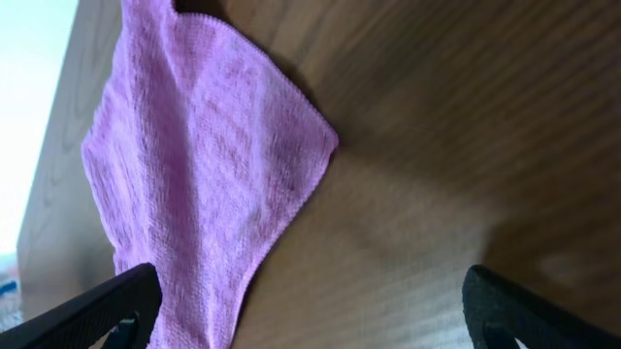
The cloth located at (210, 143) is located 12.5 centimetres from the end effector's fingertips.
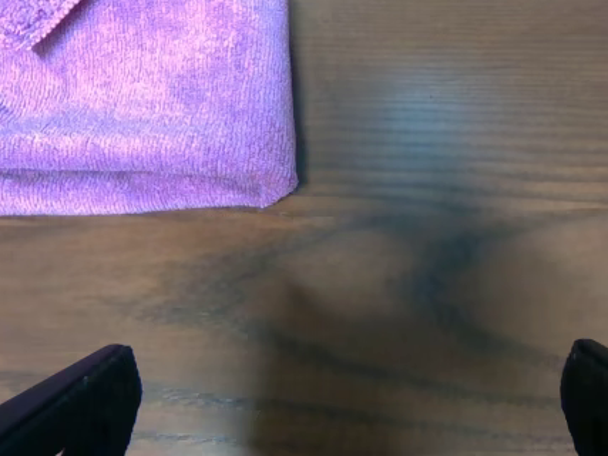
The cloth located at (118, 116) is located 16.0 centimetres from the end effector's fingertips.
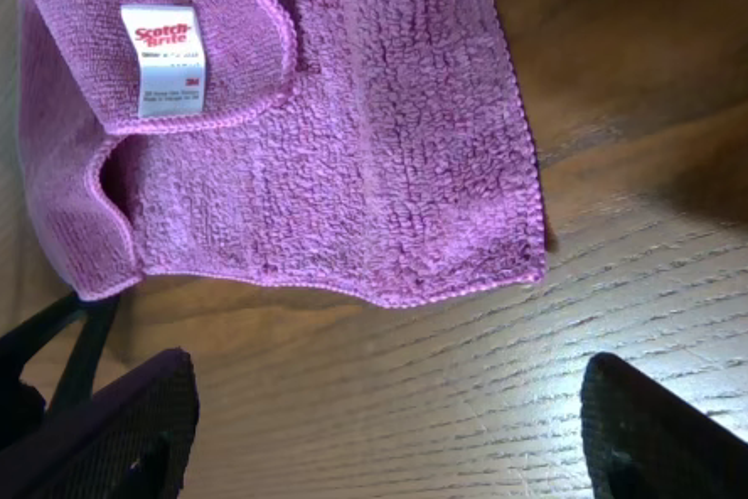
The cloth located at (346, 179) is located 7.9 centimetres from the end effector's fingertips.
